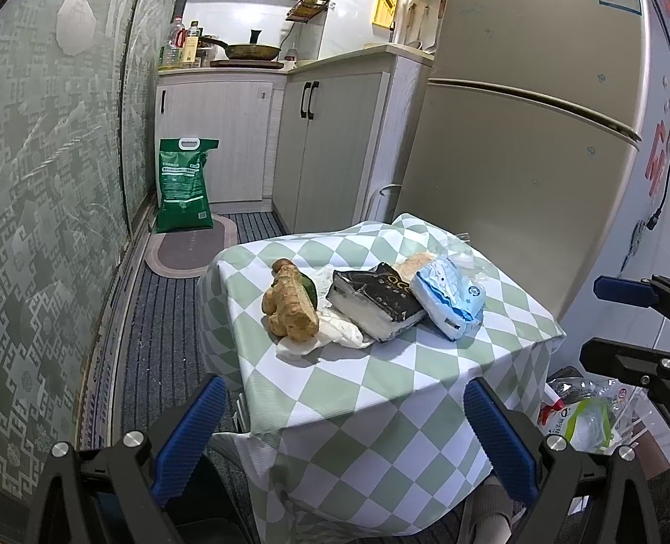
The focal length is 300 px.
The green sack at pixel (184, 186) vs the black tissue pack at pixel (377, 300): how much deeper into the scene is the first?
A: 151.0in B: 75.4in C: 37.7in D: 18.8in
C
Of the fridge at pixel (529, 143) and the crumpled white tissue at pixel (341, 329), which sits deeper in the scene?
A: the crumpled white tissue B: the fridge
B
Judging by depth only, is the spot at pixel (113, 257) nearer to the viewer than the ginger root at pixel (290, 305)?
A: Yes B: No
B
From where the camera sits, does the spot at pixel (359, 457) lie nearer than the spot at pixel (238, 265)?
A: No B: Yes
B
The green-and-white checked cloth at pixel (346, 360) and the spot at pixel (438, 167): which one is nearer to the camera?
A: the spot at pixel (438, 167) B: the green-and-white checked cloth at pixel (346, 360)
B
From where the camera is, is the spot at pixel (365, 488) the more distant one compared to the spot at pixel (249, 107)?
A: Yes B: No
B
